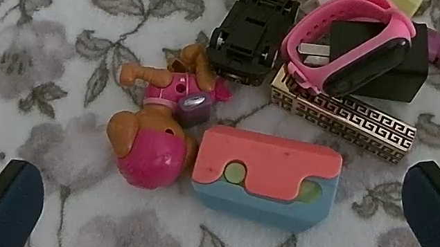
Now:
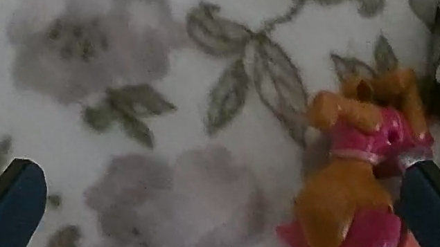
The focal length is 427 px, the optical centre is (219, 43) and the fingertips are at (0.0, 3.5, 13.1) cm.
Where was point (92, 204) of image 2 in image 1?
[21, 155]
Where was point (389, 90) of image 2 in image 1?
[186, 61]
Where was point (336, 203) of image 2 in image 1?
[126, 127]
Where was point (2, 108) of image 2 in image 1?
out of view
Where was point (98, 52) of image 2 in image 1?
[27, 68]
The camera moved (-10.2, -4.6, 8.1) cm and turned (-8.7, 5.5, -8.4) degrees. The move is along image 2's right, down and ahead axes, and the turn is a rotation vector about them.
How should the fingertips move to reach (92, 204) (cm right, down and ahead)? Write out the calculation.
In image 1: (21, 155)
Lens distortion: noticeable, but triangulation still works here
Without the rotation = (21, 155) rotated by (8.7, -5.5, 8.4) degrees = (-36, 58)
Disparity in y = 58 - 204 = -146 px
Pixels from centre = 58 - 43 = 15 px
Depth = (focal length * move down - pixels from centre * move ahead) / disparity = (427 * (-4.6) - 15 * 8.1) / (-146) = (-1964.2 - 121.5) / (-146) = -2085.7 / (-146) = 14.3 cm
Right of the camera ≈ -4.6 cm
Down from the camera ≈ 5.9 cm
Offset = (right, down, depth) - fingertips = (-4.6, 5.9, 14.3) - (0.0, 3.5, 13.1) = (-4.6, 2.4, 1.2) cm
If I closed now, would that point be between the fingertips? no
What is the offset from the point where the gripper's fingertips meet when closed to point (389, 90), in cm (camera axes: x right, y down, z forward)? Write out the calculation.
In image 1: (186, 61)
Lens distortion: noticeable, but triangulation still works here
Without the rotation = (186, 61) rotated by (8.7, -5.5, 8.4) degrees = (147, -12)
Disparity in x = 147 - 389 = -242 px
Pixels from centre = 147 - 219 = -72 px
Depth = (focal length * move right - pixels from centre * move ahead) / disparity = (427 * (-10.2) - (-72) * 8.1) / (-242) = (-4355.4 - (-583.2)) / (-242) = -3772.2 / (-242) = 15.6 cm
Right of the camera ≈ 6.6 cm
Down from the camera ≈ 1.8 cm
Offset = (right, down, depth) - fingertips = (6.6, 1.8, 15.6) - (0.0, 3.5, 13.1) = (6.6, -1.7, 2.5) cm
If I closed now, would that point be between the fingertips? no
